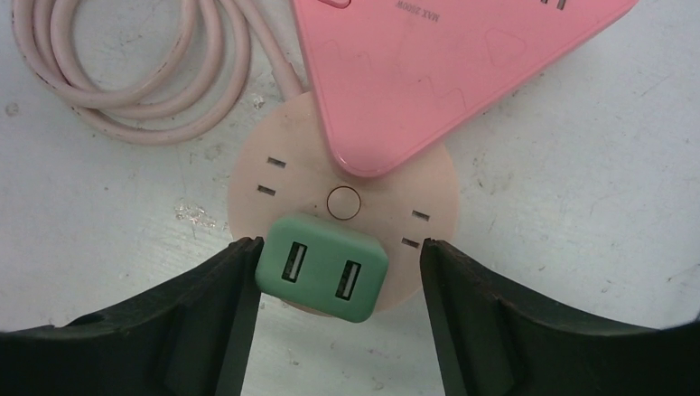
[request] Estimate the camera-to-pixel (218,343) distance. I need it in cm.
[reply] about 9.9 cm
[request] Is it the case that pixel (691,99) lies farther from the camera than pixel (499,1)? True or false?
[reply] true
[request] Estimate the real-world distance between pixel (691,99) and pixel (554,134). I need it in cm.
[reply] about 7.6 cm
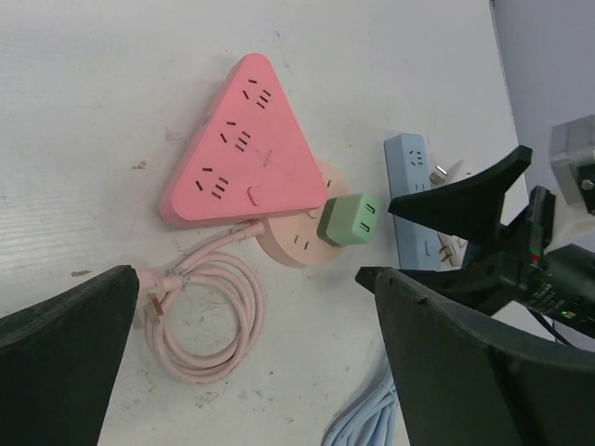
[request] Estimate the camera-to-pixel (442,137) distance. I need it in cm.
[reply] about 57.6 cm
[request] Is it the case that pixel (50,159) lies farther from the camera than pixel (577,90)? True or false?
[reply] false
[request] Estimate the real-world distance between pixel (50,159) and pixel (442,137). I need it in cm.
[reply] about 49.0 cm
